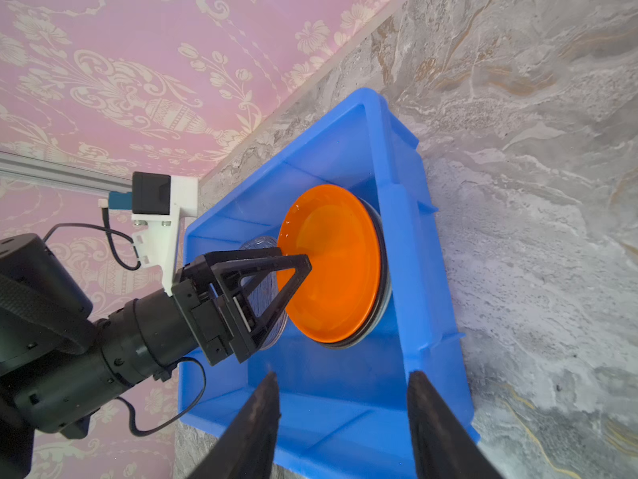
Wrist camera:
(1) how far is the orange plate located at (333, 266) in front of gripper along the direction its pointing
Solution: 0.174 m
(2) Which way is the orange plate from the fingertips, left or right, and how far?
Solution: left: 0.008 m
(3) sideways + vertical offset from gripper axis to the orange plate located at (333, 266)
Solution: left: 0.008 m, down: 0.064 m
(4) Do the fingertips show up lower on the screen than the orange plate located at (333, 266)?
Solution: yes
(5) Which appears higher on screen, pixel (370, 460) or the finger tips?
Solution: the finger tips
